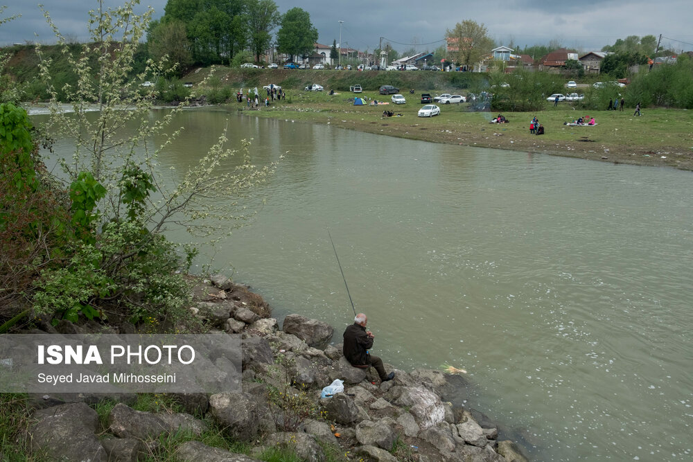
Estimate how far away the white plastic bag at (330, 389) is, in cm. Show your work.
Edges: (320, 394), (343, 384)
Actual size: about 36.4 cm
Apparent size = sqrt((343 - 320)^2 + (394 - 384)^2) = 25 px
Focal length: about 490 px
Depth = focal length * actual size / apparent size = 490 * 36.4 / 25 = 713.4 cm
